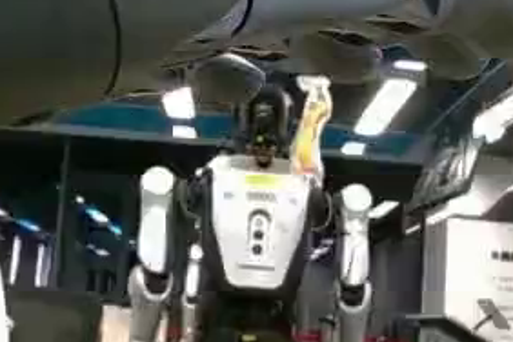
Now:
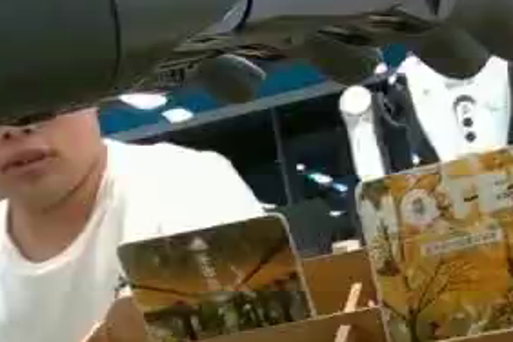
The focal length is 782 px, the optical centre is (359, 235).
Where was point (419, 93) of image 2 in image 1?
[220, 194]
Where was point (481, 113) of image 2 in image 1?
[272, 231]
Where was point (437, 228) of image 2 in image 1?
out of view
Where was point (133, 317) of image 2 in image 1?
out of view
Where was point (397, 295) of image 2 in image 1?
out of view
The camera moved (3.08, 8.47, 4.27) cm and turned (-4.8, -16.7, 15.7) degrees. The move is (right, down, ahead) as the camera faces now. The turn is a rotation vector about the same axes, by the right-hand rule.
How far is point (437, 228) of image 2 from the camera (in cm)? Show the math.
Same point in image 1: out of view, so can't triangulate
Estimated depth ≈ 19.6 cm
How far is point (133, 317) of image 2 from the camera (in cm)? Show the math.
Same point in image 1: out of view, so can't triangulate
Estimated depth ≈ 24.5 cm
